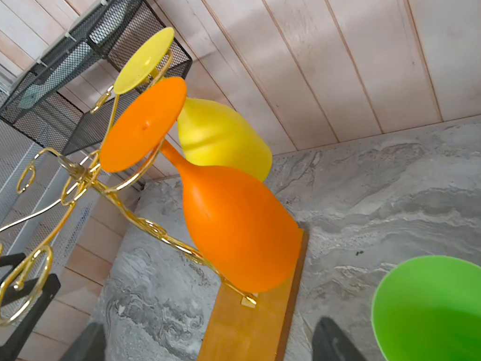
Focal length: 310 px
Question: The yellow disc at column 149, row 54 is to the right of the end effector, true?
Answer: no

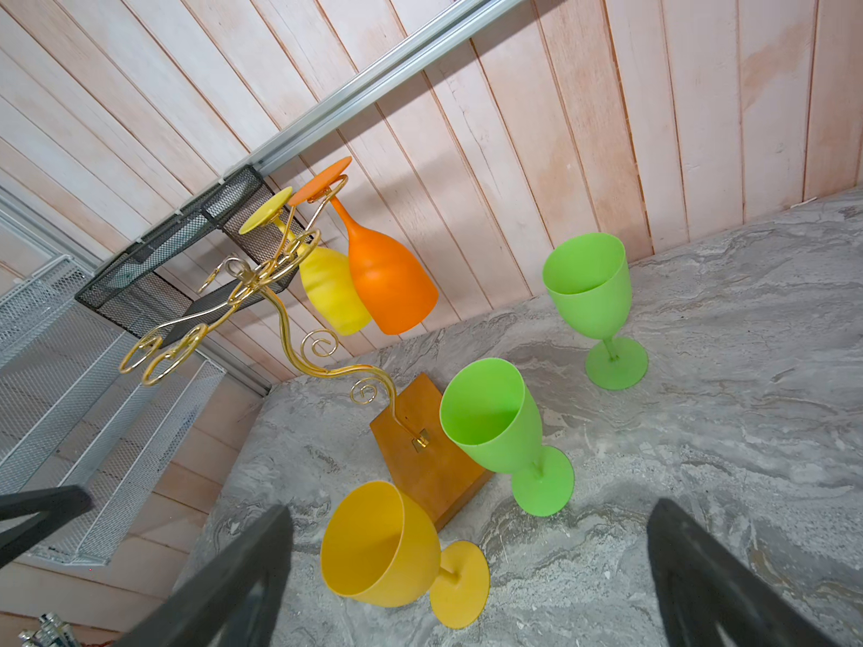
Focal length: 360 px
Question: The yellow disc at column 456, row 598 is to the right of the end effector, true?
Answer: no

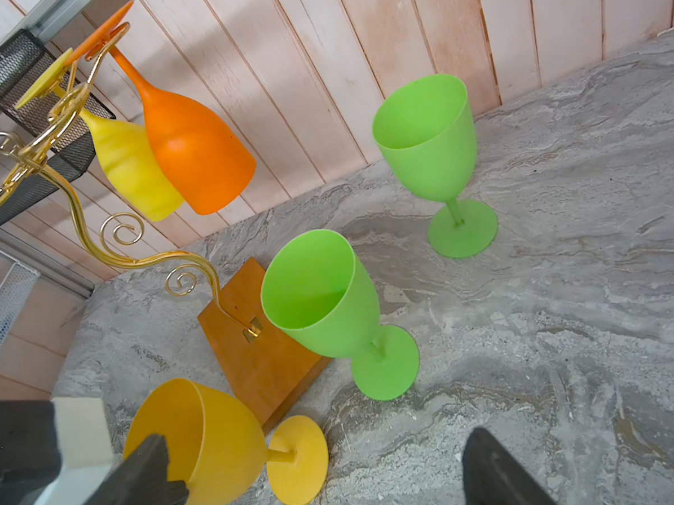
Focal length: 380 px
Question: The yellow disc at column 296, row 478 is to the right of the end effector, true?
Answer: no

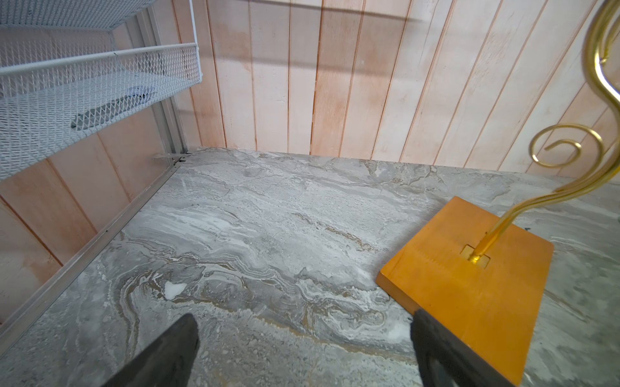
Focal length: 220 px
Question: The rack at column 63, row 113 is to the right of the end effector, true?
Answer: no

